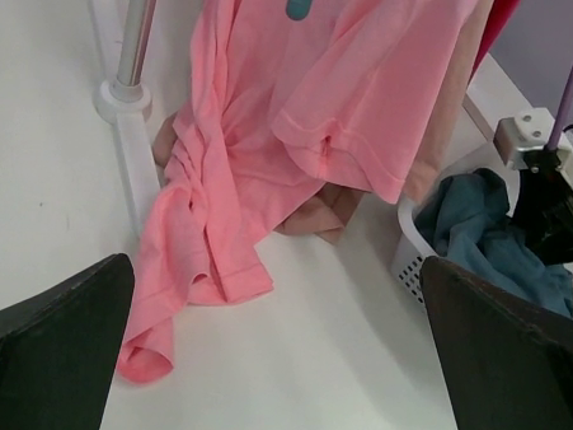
Prompt: Let me know the depth of the surface at [222, 328].
Response: 18.1 inches

Prompt: Let me know the depth of the surface at [120, 299].
Response: 5.4 inches

Prompt: Let me know the depth of the surface at [208, 140].
Response: 19.5 inches

Prompt: Let me know the depth of the surface at [126, 174].
Response: 19.6 inches

Prompt: Let me know the depth of the surface at [444, 359].
Response: 5.2 inches

Prompt: Let me know the depth of the surface at [81, 237].
Response: 18.3 inches

Prompt: I'd like to know the distance between the surface at [126, 174] and the surface at [208, 140].
Response: 3.6 inches

Prompt: What is the distance between the surface at [120, 299] and the surface at [222, 328], measured point to point?
Response: 13.1 inches

